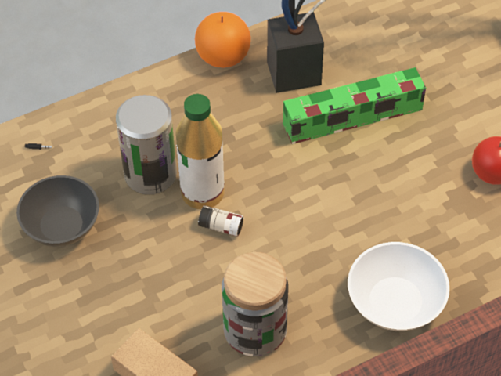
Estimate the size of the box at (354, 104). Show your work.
Actual span: about 18.6 cm
Endpoints: (283, 123), (425, 86)
Apparent span = sqrt((425 - 283)^2 + (123 - 86)^2) = 147 px
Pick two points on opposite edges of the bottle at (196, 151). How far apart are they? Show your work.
Actual span: about 5.2 cm
Endpoints: (177, 152), (222, 150)
Apparent span = sqrt((222 - 177)^2 + (152 - 150)^2) = 45 px
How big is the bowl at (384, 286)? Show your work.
Actual span: about 11.5 cm
Endpoints: (348, 286), (448, 286)
Apparent span = 448 - 348 = 100 px
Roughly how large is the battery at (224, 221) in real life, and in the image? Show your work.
Actual span: about 5.2 cm
Endpoints: (200, 215), (241, 226)
Apparent span = sqrt((241 - 200)^2 + (226 - 215)^2) = 42 px
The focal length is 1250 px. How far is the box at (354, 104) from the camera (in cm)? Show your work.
Distance from the camera = focal length * actual span / apparent span = 1250 * 18.6 / 147 = 158.2 cm
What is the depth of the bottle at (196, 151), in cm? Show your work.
Distance from the camera = focal length * actual span / apparent span = 1250 * 5.2 / 45 = 144.4 cm
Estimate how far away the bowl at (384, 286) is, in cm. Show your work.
Distance from the camera = focal length * actual span / apparent span = 1250 * 11.5 / 100 = 143.8 cm
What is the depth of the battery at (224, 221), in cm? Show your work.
Distance from the camera = focal length * actual span / apparent span = 1250 * 5.2 / 42 = 154.8 cm
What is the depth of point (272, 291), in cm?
133.9
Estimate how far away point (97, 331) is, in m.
1.45
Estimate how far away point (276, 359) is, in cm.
142.4
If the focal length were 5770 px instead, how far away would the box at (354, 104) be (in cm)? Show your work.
Distance from the camera = focal length * actual span / apparent span = 5770 * 18.6 / 147 = 730.1 cm
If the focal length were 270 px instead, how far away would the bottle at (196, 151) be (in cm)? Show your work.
Distance from the camera = focal length * actual span / apparent span = 270 * 5.2 / 45 = 31.2 cm
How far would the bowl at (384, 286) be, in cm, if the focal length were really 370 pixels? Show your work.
Distance from the camera = focal length * actual span / apparent span = 370 * 11.5 / 100 = 42.5 cm
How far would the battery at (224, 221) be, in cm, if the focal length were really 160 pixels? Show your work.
Distance from the camera = focal length * actual span / apparent span = 160 * 5.2 / 42 = 19.8 cm
